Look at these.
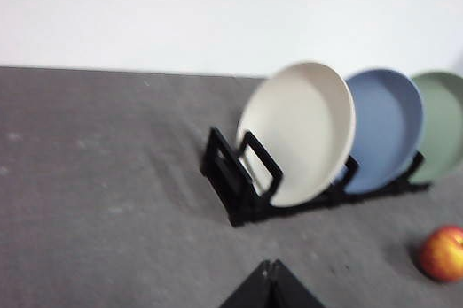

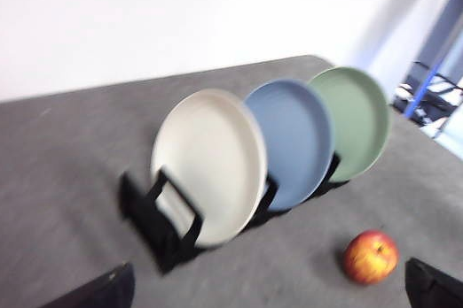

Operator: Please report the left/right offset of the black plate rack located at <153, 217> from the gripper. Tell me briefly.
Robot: Looks like 149 millimetres to the left.
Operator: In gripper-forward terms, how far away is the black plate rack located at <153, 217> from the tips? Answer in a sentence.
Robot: The black plate rack located at <153, 217> is 359 millimetres ahead.
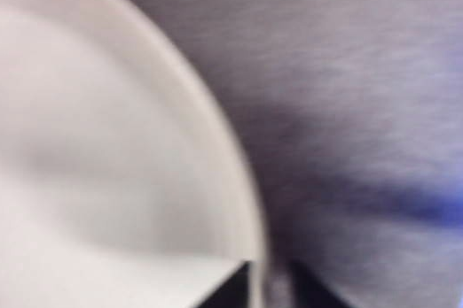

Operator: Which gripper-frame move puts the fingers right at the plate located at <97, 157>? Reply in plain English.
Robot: Approximately 65 millimetres to the left, 31 millimetres up and 40 millimetres forward.
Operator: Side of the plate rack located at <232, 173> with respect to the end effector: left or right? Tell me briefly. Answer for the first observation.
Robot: Going by the photo, left.
